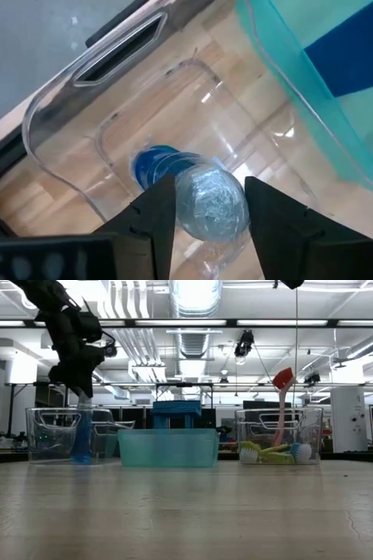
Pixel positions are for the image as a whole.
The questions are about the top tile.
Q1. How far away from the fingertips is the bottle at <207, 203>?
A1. 0.7in

